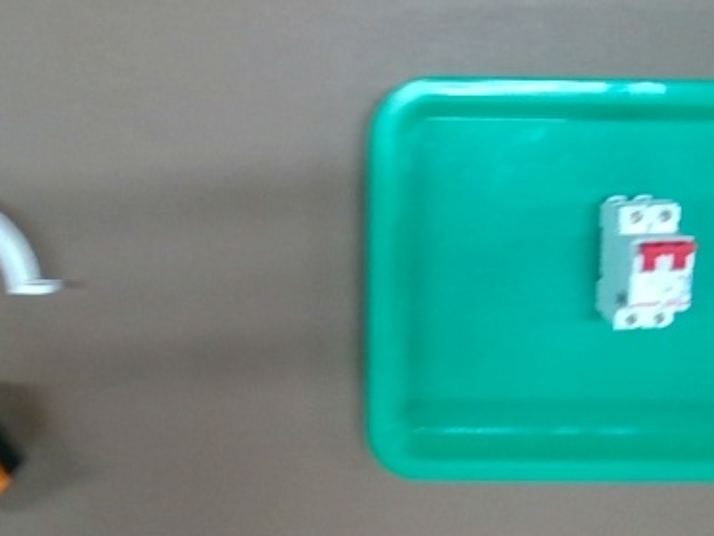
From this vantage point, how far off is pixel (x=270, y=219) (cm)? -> ~49 cm
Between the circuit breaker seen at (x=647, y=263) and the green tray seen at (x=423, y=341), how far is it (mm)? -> ~158 mm
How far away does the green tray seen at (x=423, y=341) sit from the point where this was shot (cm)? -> ~51 cm
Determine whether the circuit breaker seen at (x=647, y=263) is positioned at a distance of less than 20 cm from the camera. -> no
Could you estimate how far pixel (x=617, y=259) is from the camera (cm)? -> ~45 cm
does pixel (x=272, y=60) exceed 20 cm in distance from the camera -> yes
